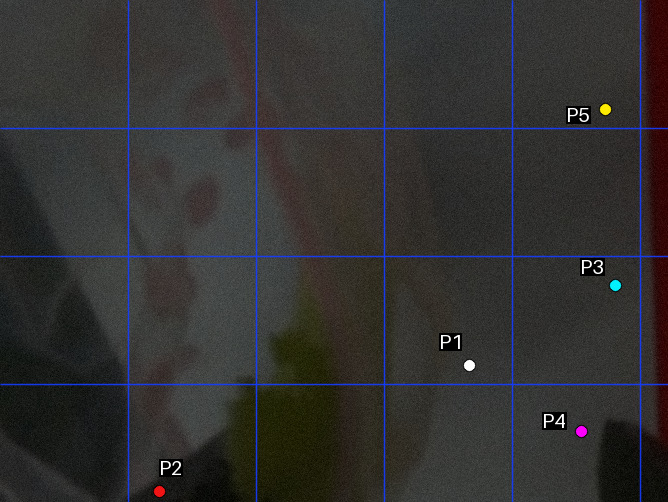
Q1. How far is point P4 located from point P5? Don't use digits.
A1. Fourteen centimetres

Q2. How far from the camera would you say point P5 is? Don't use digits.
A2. Forty centimetres

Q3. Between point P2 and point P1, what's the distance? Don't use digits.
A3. Thirty-two centimetres

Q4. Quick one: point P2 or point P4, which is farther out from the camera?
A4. Point P4

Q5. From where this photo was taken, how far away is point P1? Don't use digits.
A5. Forty-two centimetres

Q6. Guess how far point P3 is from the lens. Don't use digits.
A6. Thirty-nine centimetres

